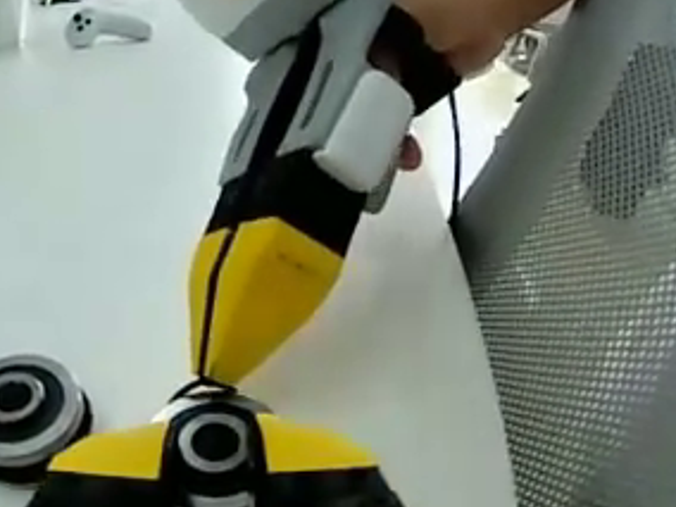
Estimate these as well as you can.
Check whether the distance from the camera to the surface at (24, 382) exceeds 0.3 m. no
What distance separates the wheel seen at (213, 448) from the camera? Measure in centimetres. 11.8 cm
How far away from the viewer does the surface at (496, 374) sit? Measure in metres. 0.214 m
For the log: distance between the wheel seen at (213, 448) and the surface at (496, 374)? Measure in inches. 5.5 in
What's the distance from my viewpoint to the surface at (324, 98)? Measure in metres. 0.140 m
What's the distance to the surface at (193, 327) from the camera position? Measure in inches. 5.9 in
